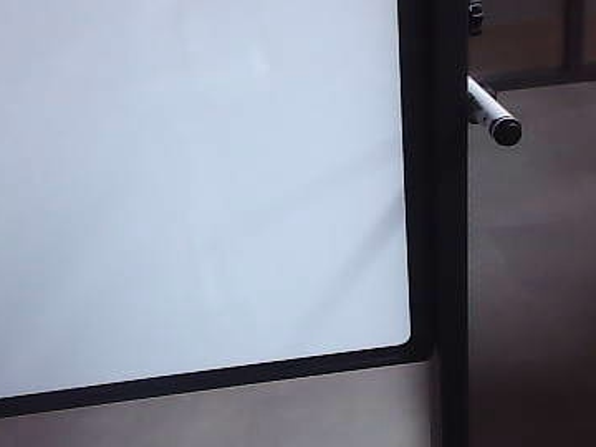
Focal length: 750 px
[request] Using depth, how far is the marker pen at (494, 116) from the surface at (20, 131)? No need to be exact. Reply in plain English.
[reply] Straight line: 28cm.
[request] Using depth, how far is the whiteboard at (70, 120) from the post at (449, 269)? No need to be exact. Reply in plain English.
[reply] Straight line: 26cm.
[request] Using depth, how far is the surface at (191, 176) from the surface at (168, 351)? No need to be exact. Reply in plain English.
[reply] Straight line: 13cm.
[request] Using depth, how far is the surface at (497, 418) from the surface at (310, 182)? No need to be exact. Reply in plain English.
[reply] Straight line: 111cm.
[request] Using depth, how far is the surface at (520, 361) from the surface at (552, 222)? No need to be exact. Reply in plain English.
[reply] Straight line: 64cm.
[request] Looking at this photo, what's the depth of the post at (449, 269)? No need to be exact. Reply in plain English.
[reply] About 50cm.
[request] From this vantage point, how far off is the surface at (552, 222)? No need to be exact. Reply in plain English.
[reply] The camera is 211cm from the surface at (552, 222).
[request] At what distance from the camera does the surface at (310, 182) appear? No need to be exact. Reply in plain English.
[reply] 48cm.
